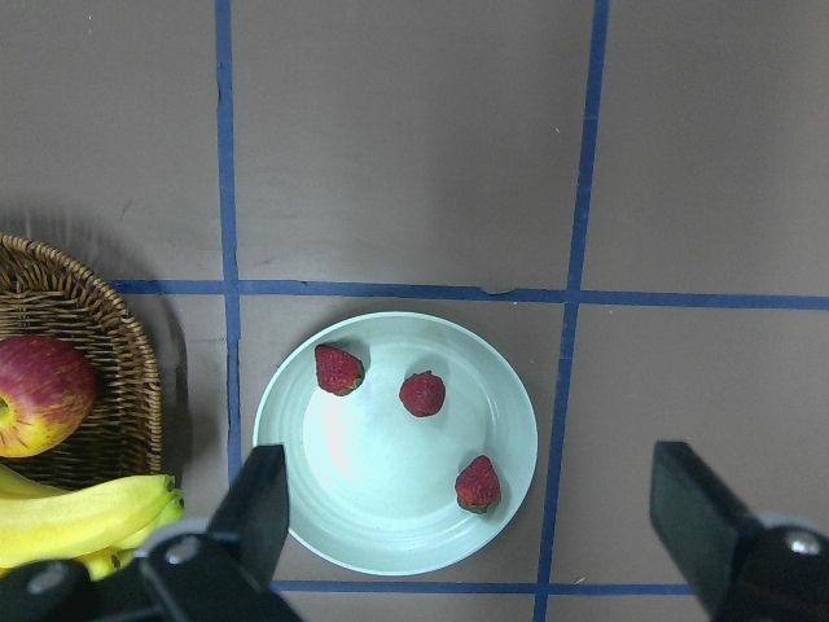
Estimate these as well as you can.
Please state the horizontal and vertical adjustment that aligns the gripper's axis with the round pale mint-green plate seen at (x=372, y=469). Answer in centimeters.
Shift 5.6 centimeters to the left and 13.6 centimeters down.
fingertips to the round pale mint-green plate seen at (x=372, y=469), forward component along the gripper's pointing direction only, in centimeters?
26.2 centimeters or so.
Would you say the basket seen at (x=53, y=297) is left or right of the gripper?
I'd say left.
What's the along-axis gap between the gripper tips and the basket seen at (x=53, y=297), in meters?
Roughly 0.250 meters.
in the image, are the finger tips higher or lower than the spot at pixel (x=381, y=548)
In the image, the finger tips appear higher than the spot at pixel (x=381, y=548).
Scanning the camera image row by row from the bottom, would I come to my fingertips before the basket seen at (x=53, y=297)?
Yes.
